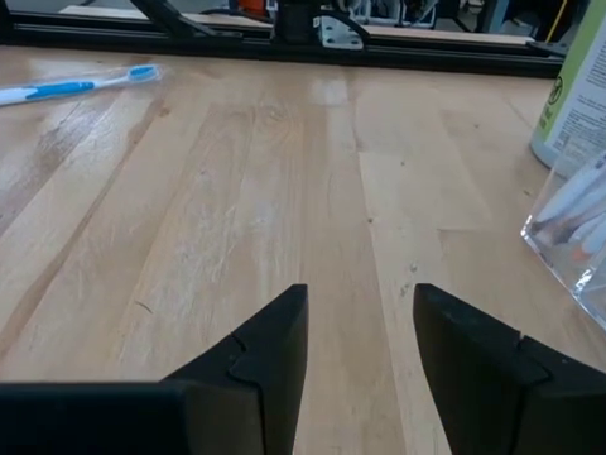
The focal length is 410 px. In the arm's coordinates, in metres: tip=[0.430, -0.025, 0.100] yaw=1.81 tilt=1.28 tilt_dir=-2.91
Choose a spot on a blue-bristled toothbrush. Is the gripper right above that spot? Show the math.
Blue-bristled toothbrush: pixel (0, 96)
Spot straight below the gripper: below the image
Error right in the image: about -0.308 m
Error up in the image: about 0.298 m
Image right, in the arm's axes = (cos(yaw), sin(yaw)) = (cos(1.81), sin(1.81)) = (-0.237, 0.972)
Image up, in the arm's axes = (-sin(yaw), cos(yaw)) = (-0.972, -0.237)
Move = error right * image right + error up * image up = -0.308 * (-0.237, 0.972) + 0.298 * (-0.972, -0.237) = (-0.217, -0.370) m
New position = tip + move = (0.430, -0.025) + (-0.217, -0.370) = (0.213, -0.395) m
Distance to move = sqrt((-0.217)^2 + (-0.370)^2) = 0.429 m
Lined up (within 0.02 m)? 0.429 >= 0.02, so no
